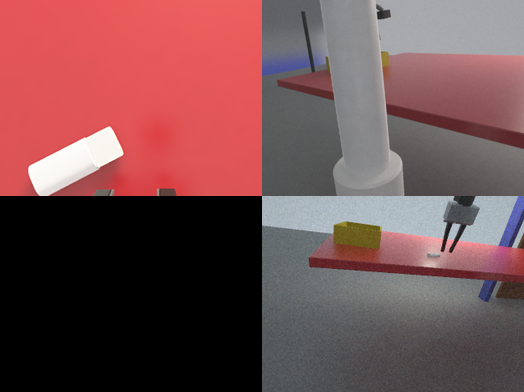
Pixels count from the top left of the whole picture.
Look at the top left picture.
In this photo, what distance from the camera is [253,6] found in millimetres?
213

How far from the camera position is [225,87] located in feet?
0.684

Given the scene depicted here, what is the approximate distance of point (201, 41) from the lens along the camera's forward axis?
0.701 ft

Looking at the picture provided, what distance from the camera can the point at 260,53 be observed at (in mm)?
209

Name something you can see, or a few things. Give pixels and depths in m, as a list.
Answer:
- plug (74,162): 0.196 m

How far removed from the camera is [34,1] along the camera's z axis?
22.9cm

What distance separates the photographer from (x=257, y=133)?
20.3 centimetres

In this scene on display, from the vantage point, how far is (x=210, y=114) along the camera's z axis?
207 mm

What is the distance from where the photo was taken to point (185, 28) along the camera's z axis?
0.216 meters
